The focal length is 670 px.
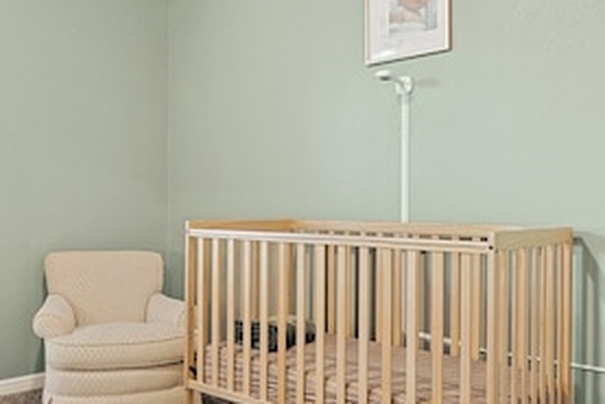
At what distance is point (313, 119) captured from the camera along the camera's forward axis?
3.10 metres

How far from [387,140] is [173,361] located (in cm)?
128

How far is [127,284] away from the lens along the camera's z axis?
3.27 m

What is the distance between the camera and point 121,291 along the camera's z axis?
3247 millimetres

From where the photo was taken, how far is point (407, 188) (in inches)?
109

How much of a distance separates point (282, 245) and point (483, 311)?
80 centimetres

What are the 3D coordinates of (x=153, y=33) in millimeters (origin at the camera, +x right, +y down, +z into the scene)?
(-847, -948, 3703)

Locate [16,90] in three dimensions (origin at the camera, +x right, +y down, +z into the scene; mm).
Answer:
(-1385, -538, 3086)

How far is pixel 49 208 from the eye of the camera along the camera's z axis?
3.24 metres

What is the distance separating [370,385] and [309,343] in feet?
1.65

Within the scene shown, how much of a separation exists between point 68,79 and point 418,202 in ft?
6.05

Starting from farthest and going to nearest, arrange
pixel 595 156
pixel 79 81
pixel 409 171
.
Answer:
pixel 79 81 > pixel 409 171 > pixel 595 156

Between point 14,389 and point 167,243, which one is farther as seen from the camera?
point 167,243

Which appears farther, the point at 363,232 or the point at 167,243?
the point at 167,243

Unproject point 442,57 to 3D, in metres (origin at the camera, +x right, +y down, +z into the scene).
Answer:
(0.52, -0.55, 2.68)

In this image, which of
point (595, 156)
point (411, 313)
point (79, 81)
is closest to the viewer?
point (411, 313)

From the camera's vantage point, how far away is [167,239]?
3.79 metres

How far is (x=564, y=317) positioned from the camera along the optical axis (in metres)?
2.33

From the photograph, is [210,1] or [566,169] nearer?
[566,169]

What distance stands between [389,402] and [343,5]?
5.62 ft

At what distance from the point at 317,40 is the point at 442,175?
2.87 ft

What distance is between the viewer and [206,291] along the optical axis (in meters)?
2.62

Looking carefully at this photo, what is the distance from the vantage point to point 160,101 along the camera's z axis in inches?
147
